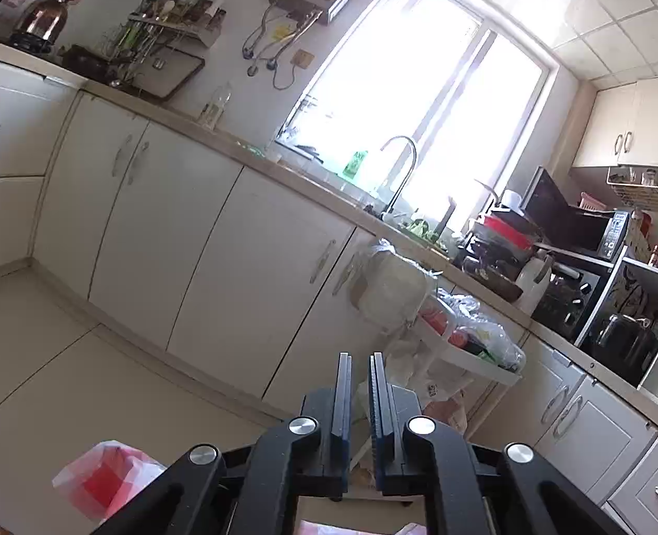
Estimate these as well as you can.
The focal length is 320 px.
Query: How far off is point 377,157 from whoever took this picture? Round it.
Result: 144 cm
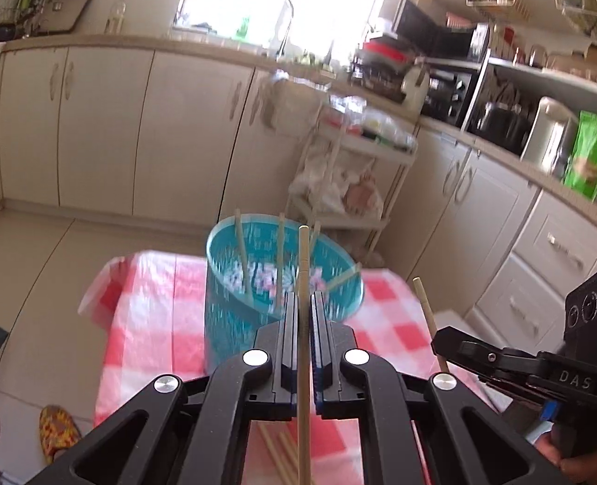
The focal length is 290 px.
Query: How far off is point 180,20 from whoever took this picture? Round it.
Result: 106 cm
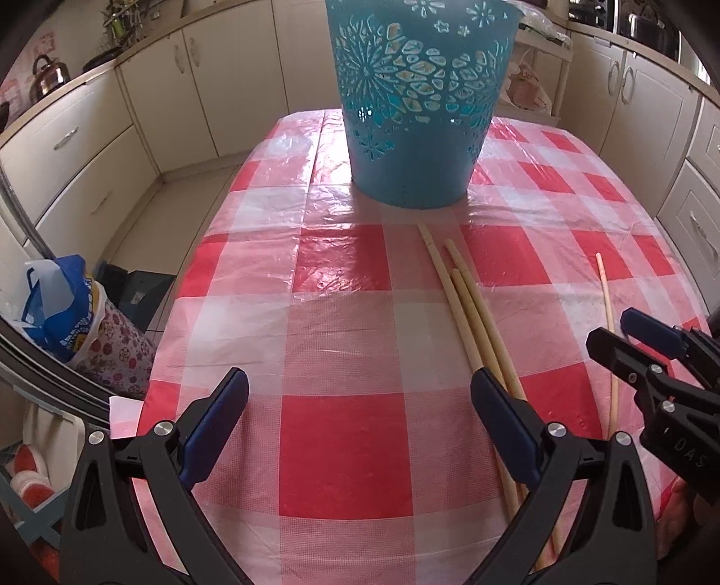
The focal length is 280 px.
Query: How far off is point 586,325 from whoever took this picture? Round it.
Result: 13 cm
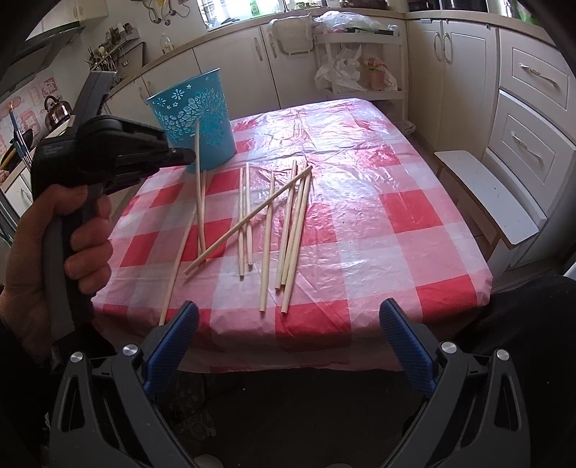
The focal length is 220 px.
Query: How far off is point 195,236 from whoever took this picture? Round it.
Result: 24 cm
